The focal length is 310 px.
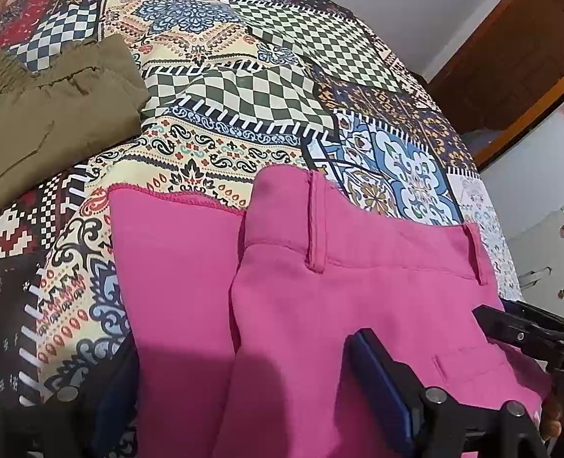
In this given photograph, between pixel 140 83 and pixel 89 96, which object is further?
pixel 140 83

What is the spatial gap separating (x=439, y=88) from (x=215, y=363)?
2482 mm

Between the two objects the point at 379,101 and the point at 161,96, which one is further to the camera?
the point at 379,101

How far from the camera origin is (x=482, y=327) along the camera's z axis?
16.0 centimetres

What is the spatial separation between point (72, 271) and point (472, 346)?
209 millimetres

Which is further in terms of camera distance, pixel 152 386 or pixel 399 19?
pixel 399 19

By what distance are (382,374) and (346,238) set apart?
69 millimetres

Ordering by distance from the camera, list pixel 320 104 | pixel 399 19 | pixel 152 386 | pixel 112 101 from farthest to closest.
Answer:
pixel 399 19, pixel 320 104, pixel 112 101, pixel 152 386

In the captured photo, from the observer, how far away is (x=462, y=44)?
5.406 ft

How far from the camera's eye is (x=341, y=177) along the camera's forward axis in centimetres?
22.9

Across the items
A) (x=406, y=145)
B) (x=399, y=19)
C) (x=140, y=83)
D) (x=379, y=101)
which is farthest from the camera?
(x=399, y=19)

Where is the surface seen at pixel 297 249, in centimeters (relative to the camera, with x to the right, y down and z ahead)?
(0.6, 0.8, 12.4)

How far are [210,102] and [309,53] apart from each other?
25.0 centimetres

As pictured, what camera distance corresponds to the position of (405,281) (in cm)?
14.5

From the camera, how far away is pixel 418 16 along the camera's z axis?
150.1 cm

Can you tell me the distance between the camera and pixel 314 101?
0.28m

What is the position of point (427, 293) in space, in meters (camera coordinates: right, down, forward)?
(0.079, 0.033, 0.148)

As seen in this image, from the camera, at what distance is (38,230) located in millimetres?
133

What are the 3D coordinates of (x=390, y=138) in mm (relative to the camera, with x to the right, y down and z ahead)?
(119, -99, 309)

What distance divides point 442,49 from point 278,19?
216.0 cm

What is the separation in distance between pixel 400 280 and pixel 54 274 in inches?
6.35

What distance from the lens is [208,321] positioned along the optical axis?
0.10 metres

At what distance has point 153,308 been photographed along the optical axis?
3.85 inches
